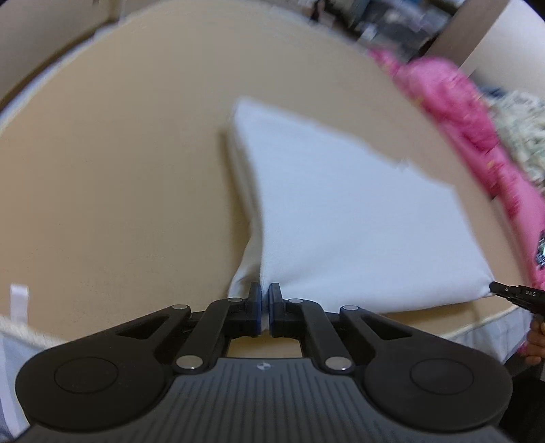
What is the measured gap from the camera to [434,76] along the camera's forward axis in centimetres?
95.9

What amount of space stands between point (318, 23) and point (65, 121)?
2.019 m

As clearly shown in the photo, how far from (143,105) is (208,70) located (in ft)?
0.625

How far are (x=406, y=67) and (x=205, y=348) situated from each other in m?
1.700

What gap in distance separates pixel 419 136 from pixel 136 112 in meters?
0.820

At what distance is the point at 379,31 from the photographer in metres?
1.512

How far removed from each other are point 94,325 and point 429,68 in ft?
5.499

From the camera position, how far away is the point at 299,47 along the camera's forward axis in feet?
2.440

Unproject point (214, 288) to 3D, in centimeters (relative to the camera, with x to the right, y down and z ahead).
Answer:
(-4.5, 5.2, 21.8)

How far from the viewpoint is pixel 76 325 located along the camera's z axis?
0.153 m

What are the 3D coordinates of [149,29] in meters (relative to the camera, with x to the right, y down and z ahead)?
(-0.328, -0.563, 0.495)

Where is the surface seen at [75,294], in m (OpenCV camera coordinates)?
(-0.161, 0.056, 0.166)

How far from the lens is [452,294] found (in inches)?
10.48

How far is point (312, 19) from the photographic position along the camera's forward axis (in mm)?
1437

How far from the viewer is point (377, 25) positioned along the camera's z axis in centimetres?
152.4

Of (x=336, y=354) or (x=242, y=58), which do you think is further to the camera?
(x=242, y=58)

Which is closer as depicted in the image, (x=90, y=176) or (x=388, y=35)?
(x=90, y=176)

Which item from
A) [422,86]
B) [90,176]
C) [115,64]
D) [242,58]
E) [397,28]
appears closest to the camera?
[90,176]

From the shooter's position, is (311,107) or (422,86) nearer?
(311,107)

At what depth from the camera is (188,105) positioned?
1.129 feet

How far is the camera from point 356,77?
2.574 ft

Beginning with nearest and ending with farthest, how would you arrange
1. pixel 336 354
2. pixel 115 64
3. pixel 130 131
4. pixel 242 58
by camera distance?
pixel 336 354
pixel 130 131
pixel 115 64
pixel 242 58

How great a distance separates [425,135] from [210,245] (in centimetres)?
89.4
